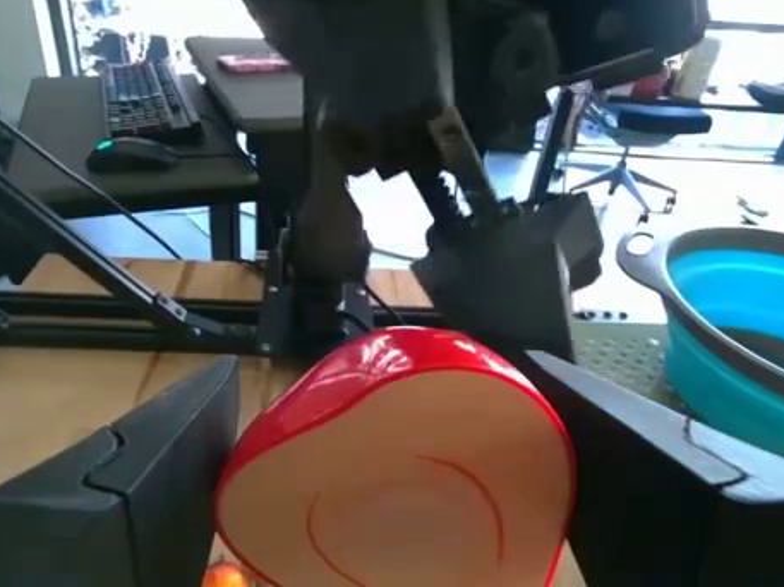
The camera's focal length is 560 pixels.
the blue bowl at x=764, y=292 distance (gripper tips) = 0.42 m
